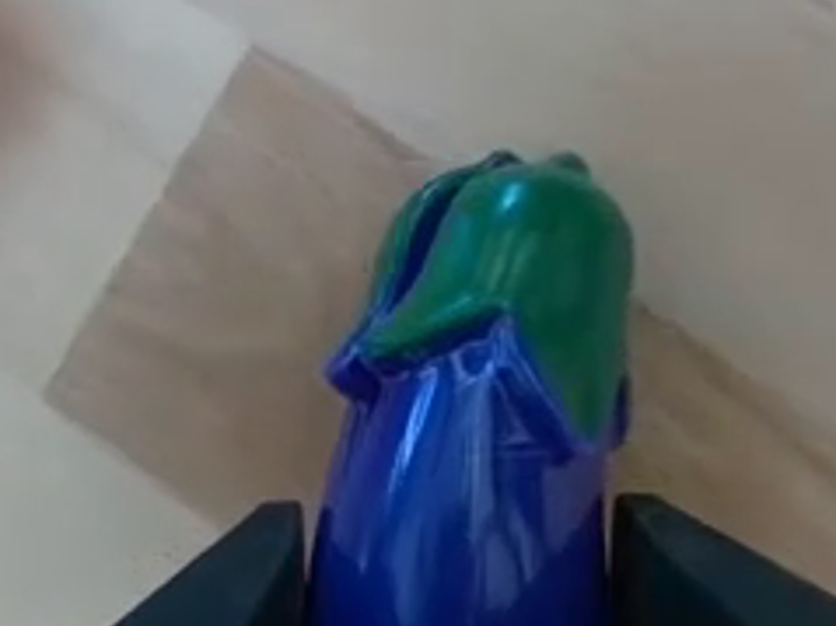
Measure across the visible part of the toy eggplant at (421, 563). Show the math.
Physical span ≈ 2.4 cm
Edge pixels: (313, 563), (603, 563)
Span in the image = 603 - 313 = 290 px
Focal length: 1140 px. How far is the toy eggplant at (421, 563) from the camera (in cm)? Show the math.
Distance from the camera = focal length · physical span / span in the image = 1140 · 2.4 / 290 = 9.4 cm
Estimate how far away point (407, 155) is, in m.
0.115
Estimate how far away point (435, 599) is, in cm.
9.0
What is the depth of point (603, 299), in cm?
9.7
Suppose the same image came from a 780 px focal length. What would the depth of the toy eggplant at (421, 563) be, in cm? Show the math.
Distance from the camera = focal length · physical span / span in the image = 780 · 2.4 / 290 = 6.5 cm
